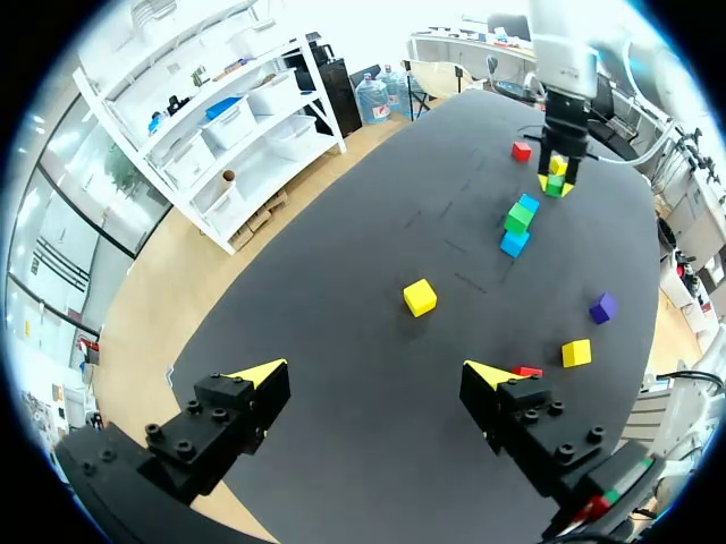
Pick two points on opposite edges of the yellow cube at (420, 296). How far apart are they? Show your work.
Actual size: about 3.6 cm
Endpoints: (407, 304), (433, 290)
Apparent size = sqrt((433 - 407)^2 + (304 - 290)^2) = 30 px
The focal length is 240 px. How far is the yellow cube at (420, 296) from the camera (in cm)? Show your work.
Distance from the camera = focal length * actual size / apparent size = 240 * 3.6 / 30 = 28.8 cm
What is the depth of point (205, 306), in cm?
132.0
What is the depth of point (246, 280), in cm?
37.5
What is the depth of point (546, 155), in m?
0.28
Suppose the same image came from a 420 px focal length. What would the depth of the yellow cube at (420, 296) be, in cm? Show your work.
Distance from the camera = focal length * actual size / apparent size = 420 * 3.6 / 30 = 50.4 cm
